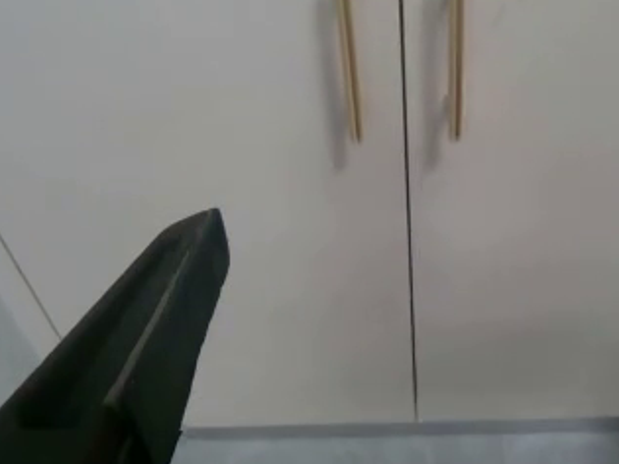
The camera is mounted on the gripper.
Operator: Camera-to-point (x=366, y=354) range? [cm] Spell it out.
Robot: seventy-six centimetres
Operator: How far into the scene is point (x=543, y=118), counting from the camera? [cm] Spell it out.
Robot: fifty-three centimetres
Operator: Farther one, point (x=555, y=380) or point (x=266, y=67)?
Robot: point (x=555, y=380)
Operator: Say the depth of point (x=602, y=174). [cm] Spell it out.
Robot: fifty-six centimetres
